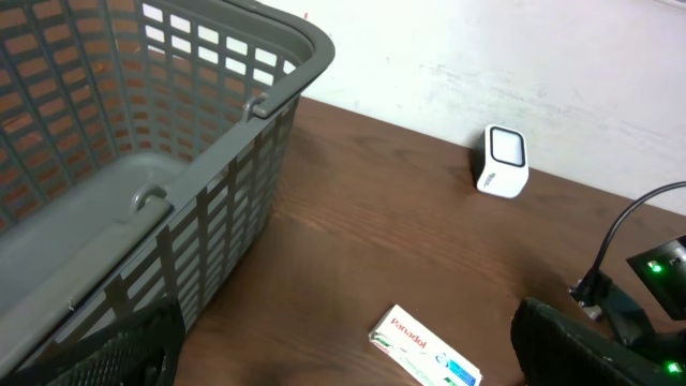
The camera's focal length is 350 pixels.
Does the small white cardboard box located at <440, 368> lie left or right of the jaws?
right

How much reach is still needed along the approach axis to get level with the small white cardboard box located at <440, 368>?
193 mm

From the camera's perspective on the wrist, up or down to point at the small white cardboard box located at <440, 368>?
down

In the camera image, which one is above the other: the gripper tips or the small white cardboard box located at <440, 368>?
the gripper tips

